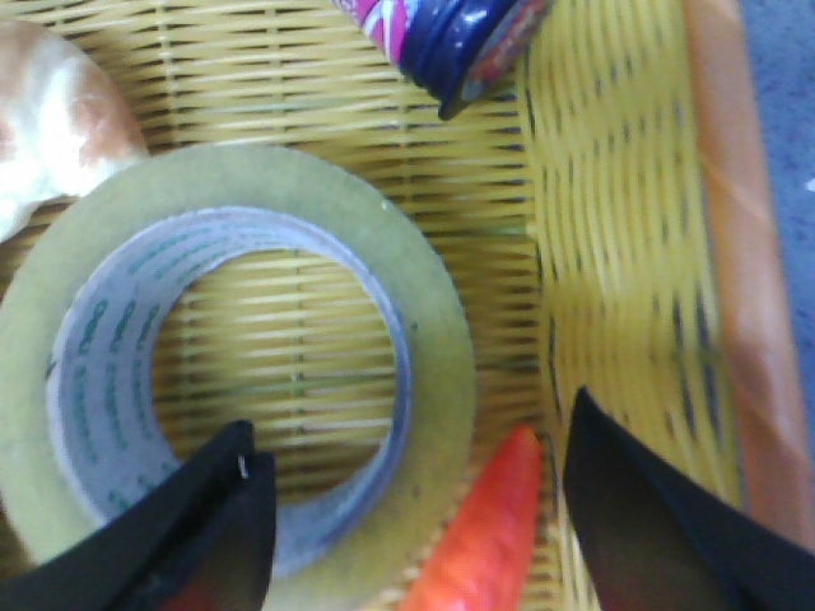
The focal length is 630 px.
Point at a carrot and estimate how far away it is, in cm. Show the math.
Position in the image: (476, 569)
Opposite edges: (456, 514), (530, 558)
Size in the image = √((530 − 456)² + (558 − 514)²) = 86 px
Actual size ≈ 2.2 cm
Depth = focal length × actual size ÷ size in the image = 630 × 2.2 ÷ 86 = 16.1 cm
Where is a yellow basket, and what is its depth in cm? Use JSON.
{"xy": [590, 203], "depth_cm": 16.6}
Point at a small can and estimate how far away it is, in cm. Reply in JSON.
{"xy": [453, 47], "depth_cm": 15.7}
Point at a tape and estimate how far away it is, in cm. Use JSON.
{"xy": [92, 293], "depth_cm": 14.5}
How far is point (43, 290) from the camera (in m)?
0.143
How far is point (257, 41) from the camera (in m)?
0.199
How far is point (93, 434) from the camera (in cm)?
15.1
